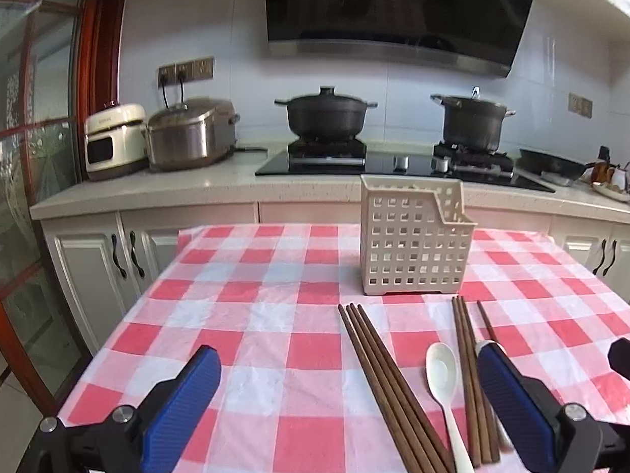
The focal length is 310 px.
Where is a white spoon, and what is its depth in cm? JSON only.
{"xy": [441, 362], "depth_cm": 29.2}
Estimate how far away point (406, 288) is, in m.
0.42
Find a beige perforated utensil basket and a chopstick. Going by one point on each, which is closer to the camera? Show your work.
Beige perforated utensil basket: at (416, 227), depth ≈ 37.9 cm
Chopstick: at (439, 454), depth ≈ 20.6 cm
Compare the depths: 20.6 < 37.9
Closer: chopstick
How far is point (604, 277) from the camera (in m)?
0.81
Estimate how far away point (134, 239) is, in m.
0.66
